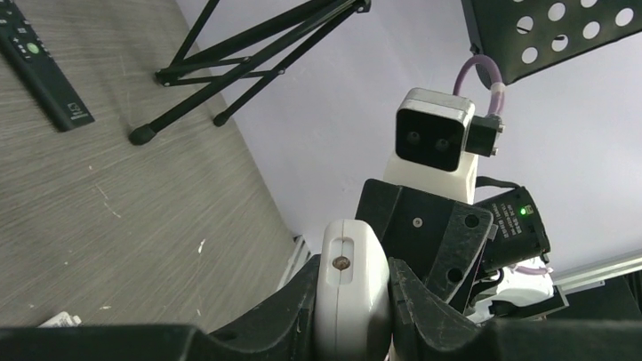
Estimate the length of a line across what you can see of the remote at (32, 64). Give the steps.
True size ≈ 3.4 cm
Endpoints: (19, 75), (49, 53)
Apparent size = sqrt((49 - 19)^2 + (75 - 53)^2) = 37 px
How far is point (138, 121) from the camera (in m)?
0.46
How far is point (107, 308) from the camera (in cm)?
34.0
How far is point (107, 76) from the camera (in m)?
0.43
